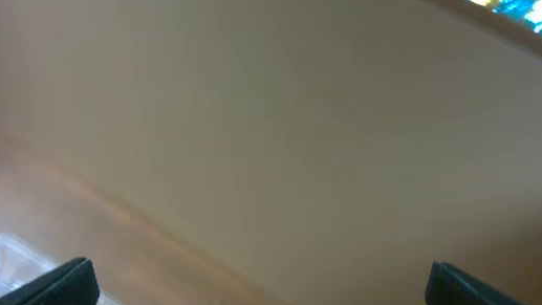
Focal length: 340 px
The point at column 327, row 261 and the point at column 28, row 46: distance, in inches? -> They're about 35.1 in apart.
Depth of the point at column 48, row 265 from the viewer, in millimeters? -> I'd say 607 mm.
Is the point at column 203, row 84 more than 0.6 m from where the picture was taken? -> yes
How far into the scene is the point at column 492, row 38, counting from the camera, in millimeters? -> 546 mm from the camera.
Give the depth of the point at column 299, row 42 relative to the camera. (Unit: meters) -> 0.635 m.
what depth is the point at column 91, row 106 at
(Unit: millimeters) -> Depth: 826 mm.
